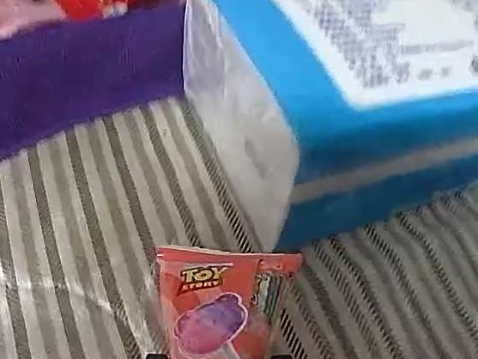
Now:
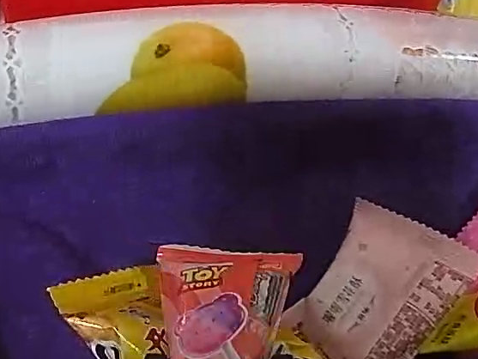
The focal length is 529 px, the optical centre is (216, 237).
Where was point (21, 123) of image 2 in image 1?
out of view
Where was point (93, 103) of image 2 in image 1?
out of view
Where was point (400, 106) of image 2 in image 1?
out of view
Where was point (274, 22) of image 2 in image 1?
out of view
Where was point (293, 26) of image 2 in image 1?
out of view
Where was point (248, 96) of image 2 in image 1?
out of view
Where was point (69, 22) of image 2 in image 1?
out of view
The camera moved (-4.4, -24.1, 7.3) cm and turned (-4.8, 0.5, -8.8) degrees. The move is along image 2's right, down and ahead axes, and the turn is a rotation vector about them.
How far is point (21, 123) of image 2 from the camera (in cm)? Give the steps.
Same point in image 1: out of view, so can't triangulate
Estimated depth ≈ 16.7 cm
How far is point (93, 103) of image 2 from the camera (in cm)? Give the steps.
Same point in image 1: out of view, so can't triangulate
Estimated depth ≈ 17.2 cm
